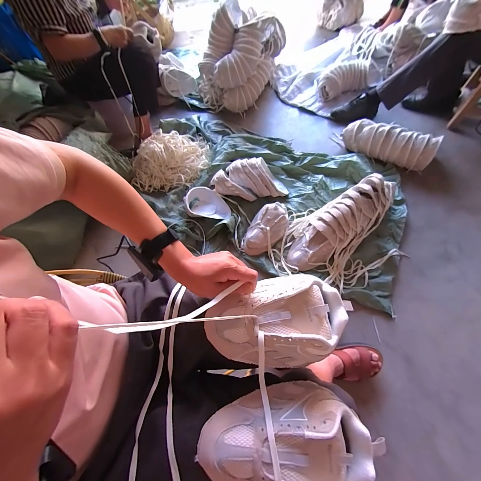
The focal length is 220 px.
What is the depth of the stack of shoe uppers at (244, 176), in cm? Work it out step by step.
Opposite edges: (210, 181), (288, 192)
True size ≈ 37.3 cm
Apparent size = √((288 - 210)² + (192 - 181)²) = 79 px
Depth = focal length × true size / apparent size = 220 × 37.3 / 79 = 103.9 cm
